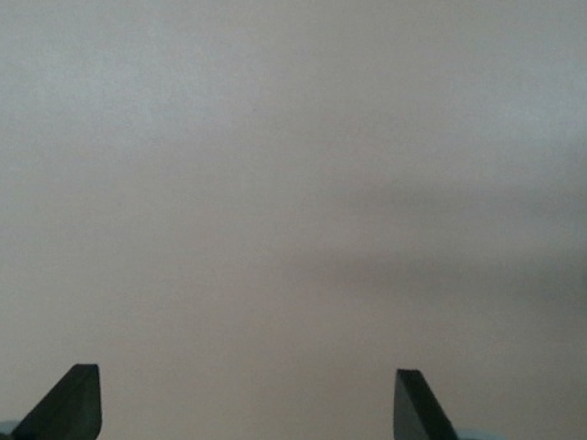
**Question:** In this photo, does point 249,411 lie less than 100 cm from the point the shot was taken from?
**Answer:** yep

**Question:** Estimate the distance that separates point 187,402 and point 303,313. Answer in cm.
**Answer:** 19.0 cm

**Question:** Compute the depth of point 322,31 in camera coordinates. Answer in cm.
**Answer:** 56.9 cm

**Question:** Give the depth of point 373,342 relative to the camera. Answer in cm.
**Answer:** 63.0 cm

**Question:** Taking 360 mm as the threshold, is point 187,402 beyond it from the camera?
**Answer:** yep

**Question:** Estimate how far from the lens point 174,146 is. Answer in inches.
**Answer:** 23.1 in

